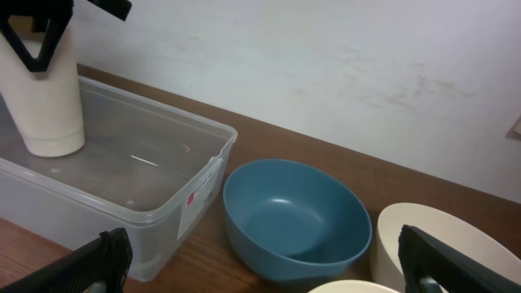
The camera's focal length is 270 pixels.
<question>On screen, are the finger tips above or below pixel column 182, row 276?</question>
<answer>above</answer>
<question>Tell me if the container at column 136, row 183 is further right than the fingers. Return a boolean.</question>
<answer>false</answer>
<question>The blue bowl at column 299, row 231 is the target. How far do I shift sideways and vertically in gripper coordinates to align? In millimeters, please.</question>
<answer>52 right, then 175 down</answer>
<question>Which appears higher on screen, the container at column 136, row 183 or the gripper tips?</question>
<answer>the container at column 136, row 183</answer>
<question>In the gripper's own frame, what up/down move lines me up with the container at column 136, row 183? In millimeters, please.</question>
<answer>125 down</answer>
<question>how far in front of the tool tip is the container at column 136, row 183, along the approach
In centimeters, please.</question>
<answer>23.3</answer>
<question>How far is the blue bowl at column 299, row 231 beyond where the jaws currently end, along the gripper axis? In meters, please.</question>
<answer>0.196</answer>
